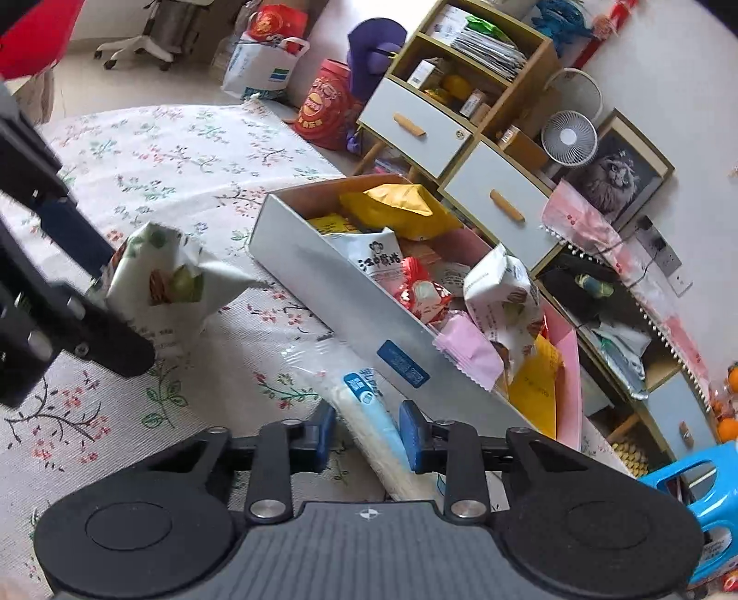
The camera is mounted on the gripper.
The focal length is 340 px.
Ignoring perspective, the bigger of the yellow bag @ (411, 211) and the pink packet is the yellow bag.
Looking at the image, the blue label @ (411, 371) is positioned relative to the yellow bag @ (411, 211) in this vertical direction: down.
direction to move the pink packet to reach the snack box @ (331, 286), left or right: left
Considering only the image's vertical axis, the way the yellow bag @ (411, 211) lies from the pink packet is up.
